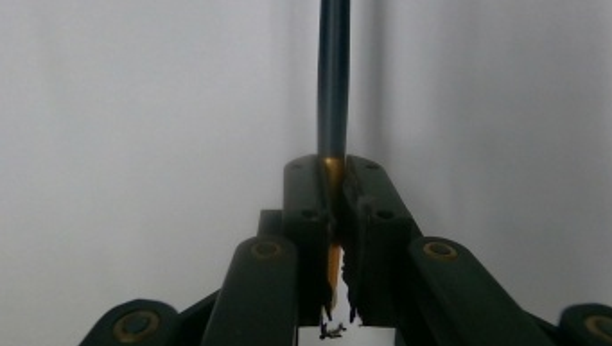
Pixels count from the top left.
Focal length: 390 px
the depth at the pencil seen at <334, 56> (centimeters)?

Roughly 8.3 centimeters

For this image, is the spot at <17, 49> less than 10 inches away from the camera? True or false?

True

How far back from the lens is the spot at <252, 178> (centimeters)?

Roughly 14.2 centimeters

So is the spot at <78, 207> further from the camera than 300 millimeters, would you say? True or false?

False

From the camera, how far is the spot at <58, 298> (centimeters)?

Roughly 15.2 centimeters

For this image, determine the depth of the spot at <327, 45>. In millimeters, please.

Roughly 83 millimeters

